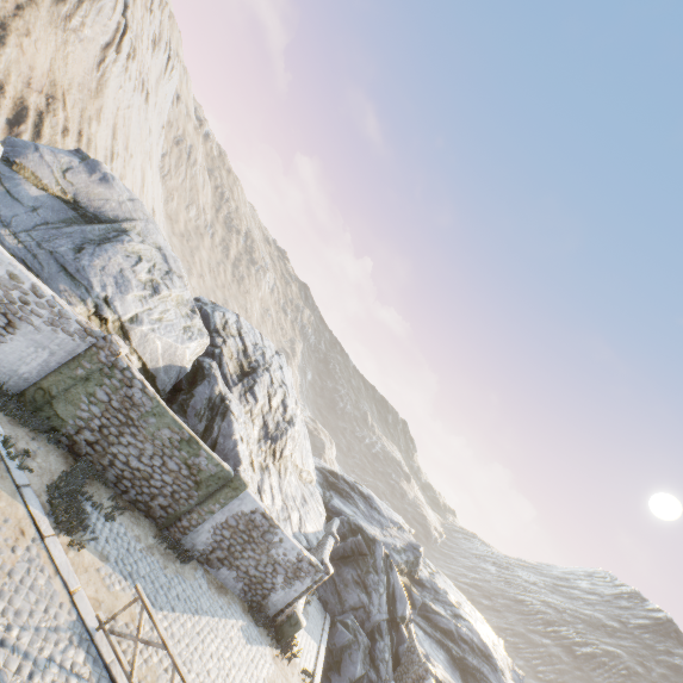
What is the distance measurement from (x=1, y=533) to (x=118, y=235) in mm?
10624

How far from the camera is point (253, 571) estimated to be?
14.8 metres

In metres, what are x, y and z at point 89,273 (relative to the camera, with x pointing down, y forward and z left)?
(-2.17, 12.61, 8.15)

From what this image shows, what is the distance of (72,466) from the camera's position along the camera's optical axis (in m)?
11.4

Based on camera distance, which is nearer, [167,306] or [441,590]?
[167,306]

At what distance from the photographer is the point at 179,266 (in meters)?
18.4

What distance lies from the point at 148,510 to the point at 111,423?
3.40 meters

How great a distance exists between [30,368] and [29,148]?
25.7 feet

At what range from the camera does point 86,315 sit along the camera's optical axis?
12.1m

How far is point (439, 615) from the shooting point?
2985 cm

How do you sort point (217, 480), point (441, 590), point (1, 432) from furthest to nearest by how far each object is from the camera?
1. point (441, 590)
2. point (217, 480)
3. point (1, 432)

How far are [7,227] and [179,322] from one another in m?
6.04

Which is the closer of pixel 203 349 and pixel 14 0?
pixel 203 349

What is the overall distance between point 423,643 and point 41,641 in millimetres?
26764

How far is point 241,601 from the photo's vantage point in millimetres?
14762

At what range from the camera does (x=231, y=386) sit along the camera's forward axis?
65.1 ft

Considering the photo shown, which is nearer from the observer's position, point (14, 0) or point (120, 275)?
point (120, 275)

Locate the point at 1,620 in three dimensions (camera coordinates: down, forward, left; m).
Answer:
(5.22, 7.08, 6.33)

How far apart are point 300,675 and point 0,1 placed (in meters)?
38.0

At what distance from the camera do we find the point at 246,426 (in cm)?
1810

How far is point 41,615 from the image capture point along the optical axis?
305 inches

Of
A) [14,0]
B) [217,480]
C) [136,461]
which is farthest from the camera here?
[14,0]

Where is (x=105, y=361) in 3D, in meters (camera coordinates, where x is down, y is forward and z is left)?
(0.64, 11.61, 7.10)
